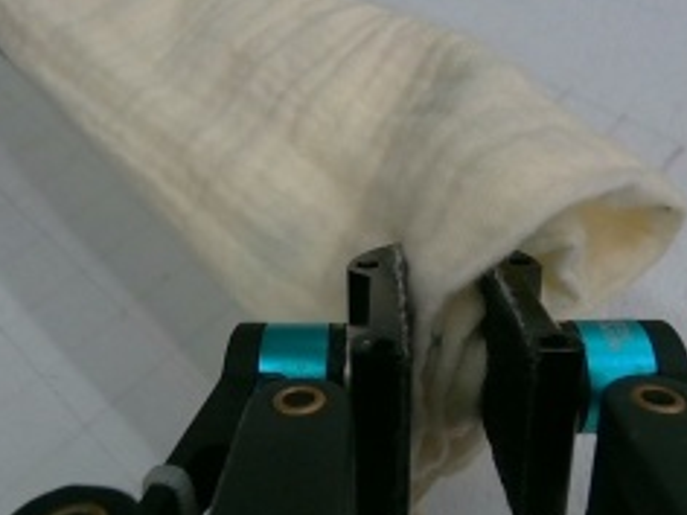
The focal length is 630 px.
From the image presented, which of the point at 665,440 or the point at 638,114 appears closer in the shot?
the point at 665,440

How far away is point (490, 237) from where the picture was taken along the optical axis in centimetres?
9.5

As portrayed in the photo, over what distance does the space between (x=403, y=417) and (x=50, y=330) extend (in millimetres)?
113

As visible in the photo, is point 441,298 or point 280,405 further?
point 441,298

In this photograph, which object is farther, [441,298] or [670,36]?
[670,36]

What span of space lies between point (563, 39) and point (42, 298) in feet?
0.601

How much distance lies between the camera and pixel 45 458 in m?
0.136

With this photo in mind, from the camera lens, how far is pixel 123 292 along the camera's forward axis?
6.41 inches

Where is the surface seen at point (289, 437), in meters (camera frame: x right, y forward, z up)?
(-0.005, 0.063, -0.018)

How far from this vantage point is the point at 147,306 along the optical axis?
159mm

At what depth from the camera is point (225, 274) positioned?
15.0cm

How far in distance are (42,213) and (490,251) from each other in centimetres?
14.0

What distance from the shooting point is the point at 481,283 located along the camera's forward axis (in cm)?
9.5

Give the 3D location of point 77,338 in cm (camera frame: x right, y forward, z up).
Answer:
(-6.4, 15.5, -2.0)

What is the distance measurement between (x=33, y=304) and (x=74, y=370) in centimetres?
2.5

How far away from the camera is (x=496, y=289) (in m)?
0.090

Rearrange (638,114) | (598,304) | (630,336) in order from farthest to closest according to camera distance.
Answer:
(638,114) > (598,304) > (630,336)

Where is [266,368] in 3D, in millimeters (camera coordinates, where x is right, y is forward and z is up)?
(-10, 82, -14)

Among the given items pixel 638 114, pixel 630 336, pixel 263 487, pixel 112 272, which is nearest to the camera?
pixel 263 487

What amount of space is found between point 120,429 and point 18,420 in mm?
24

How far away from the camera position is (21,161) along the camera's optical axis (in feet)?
0.646

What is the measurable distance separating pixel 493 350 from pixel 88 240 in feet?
0.414

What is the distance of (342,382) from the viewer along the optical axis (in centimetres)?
8.0
